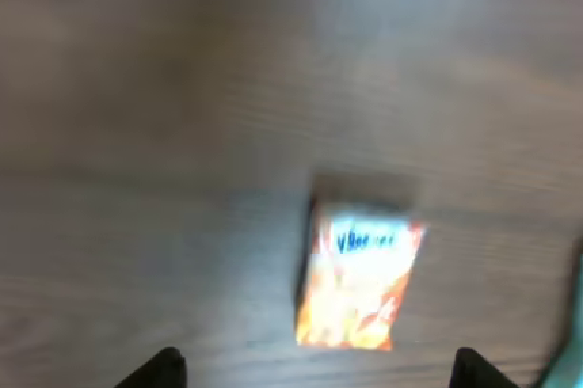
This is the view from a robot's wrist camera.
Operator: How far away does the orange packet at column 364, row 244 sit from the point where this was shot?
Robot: Around 218 millimeters.
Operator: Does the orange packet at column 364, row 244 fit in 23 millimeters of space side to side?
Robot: No.
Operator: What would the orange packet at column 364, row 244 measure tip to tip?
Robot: Around 74 millimeters.
